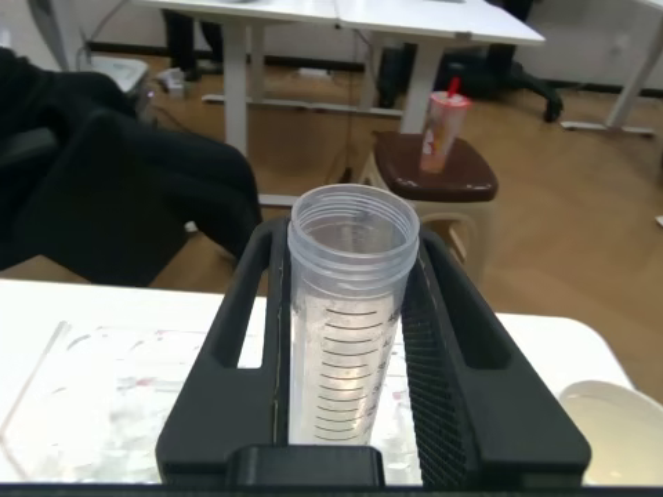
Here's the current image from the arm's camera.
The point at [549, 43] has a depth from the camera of 2.94 metres.
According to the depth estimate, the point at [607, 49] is 2.99 metres from the camera.
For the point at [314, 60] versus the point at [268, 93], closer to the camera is the point at [268, 93].
